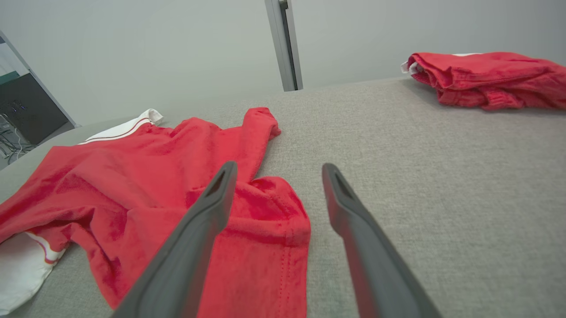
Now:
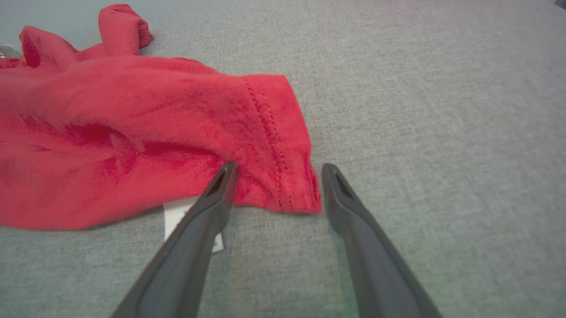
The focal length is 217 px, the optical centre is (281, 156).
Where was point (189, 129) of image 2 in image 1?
hidden
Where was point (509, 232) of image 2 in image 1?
out of view
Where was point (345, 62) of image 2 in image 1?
[463, 181]
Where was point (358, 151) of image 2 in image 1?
[494, 269]
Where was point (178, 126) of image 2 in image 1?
hidden
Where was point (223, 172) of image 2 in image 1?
on the gripper
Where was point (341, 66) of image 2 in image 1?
[460, 184]
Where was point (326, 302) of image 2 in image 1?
out of view
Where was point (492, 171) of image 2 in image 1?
out of view
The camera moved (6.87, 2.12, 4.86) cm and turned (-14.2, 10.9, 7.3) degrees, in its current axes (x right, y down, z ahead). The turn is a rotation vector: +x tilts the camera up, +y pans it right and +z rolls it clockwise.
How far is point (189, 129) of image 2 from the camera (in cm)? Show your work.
Match in image 1: hidden, so can't triangulate
Depth: about 10.4 cm
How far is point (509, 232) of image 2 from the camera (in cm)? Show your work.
Match in image 1: out of view, so can't triangulate
Depth: about 8.1 cm
